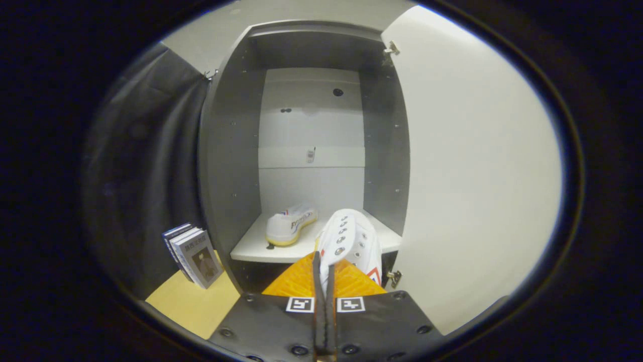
[request] Need depth of the shoe cabinet at (228, 150) from the camera.
[1] 27.9 centimetres
[2] 49.7 centimetres
[3] 15.6 centimetres
[4] 88.7 centimetres
[reply] 1
[request] Is the spot at pixel (369, 98) nearer the camera than the white shelf at (261, 248) is?
[1] Yes
[2] No
[reply] 2
[request] Range to the spot at pixel (406, 195)?
[1] 14.3 centimetres
[2] 30.5 centimetres
[reply] 2
[request] Where along the depth axis is the spot at pixel (226, 113), counting from the camera?
[1] 44.2 centimetres
[2] 24.7 centimetres
[reply] 2
[request] hey which is further back, the spot at pixel (298, 253) or the spot at pixel (270, 88)
[1] the spot at pixel (270, 88)
[2] the spot at pixel (298, 253)
[reply] 1
[request] Which one is farther, camera-wise: the spot at pixel (264, 246) or the spot at pixel (303, 172)?
[1] the spot at pixel (303, 172)
[2] the spot at pixel (264, 246)
[reply] 1
[request] dist the white shelf at (261, 248) to the shoe cabinet at (228, 150)?
[1] 11.2 centimetres
[2] 5.5 centimetres
[3] 2.7 centimetres
[4] 22.7 centimetres
[reply] 4
